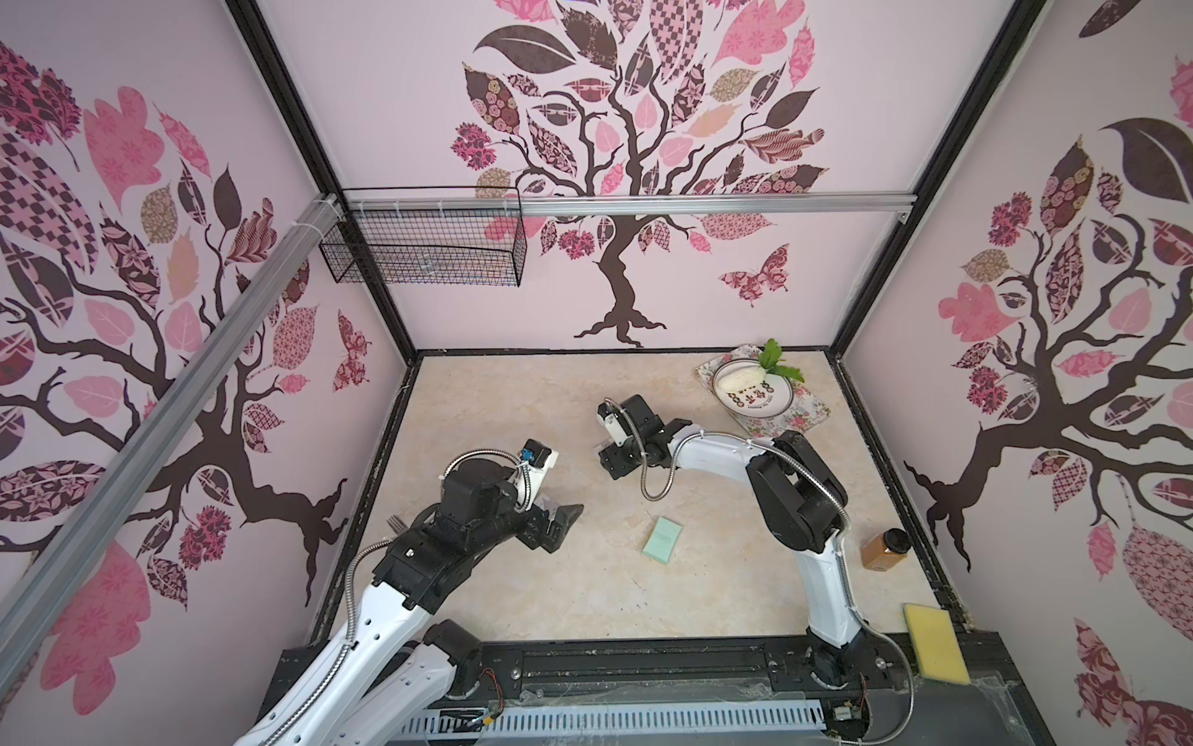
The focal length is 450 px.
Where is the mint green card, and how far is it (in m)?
(665, 533), 0.885 m
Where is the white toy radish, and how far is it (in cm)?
(771, 354), 116.5 cm
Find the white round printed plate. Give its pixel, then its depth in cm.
(776, 391), 113.1 cm
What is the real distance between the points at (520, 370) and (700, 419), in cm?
48.7
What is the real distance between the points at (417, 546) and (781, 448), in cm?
46.7
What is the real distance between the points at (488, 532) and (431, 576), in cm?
10.0
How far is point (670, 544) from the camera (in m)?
0.867
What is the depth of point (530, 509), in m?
0.629
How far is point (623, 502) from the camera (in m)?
0.952
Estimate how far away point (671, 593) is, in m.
0.839
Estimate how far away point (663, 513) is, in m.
0.934
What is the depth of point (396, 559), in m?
0.495
